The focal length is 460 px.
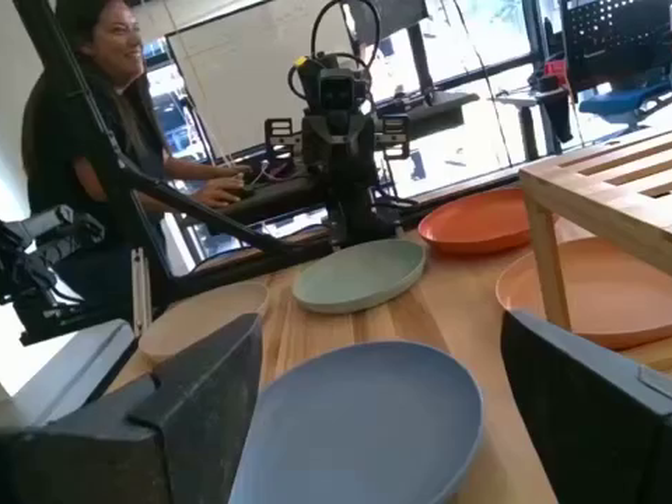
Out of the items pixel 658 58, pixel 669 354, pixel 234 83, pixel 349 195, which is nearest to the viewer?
pixel 669 354

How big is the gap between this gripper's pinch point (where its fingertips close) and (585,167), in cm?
20.3

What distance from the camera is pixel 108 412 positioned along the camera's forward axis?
0.061 metres

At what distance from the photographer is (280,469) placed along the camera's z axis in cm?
34.5

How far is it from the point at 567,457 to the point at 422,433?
10.87 inches

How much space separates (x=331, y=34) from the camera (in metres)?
3.068

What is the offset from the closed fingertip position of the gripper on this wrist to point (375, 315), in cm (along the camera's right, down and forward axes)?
(3.5, 5.5, 41.6)

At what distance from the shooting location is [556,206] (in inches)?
9.56

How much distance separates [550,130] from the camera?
281.8 cm

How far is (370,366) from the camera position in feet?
1.336

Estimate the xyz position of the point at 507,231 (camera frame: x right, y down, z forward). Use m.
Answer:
(0.238, -0.028, 0.626)

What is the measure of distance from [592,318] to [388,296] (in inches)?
8.67

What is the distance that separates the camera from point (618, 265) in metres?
0.460

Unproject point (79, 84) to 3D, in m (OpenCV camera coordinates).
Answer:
(-0.384, -0.250, 0.677)

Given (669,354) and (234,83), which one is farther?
(234,83)

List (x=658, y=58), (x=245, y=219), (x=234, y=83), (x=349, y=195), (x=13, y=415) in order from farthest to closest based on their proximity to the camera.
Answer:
(x=234, y=83)
(x=13, y=415)
(x=658, y=58)
(x=245, y=219)
(x=349, y=195)

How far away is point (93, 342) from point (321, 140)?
135.33 inches

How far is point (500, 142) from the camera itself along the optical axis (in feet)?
10.875

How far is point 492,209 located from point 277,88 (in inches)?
111.16

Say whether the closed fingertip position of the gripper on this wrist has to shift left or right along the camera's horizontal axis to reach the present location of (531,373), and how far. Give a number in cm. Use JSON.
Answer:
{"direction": "right", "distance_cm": 2.7}

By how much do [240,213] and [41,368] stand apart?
2680mm

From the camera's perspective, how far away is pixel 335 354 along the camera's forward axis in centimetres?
41.6

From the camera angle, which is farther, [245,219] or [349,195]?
[245,219]

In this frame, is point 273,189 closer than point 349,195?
No

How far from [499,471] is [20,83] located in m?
4.000

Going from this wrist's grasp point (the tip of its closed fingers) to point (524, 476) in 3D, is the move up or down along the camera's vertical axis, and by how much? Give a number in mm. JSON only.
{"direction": "down", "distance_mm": 120}

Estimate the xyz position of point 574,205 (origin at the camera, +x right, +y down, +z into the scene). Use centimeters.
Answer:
(11.8, -2.3, 22.3)
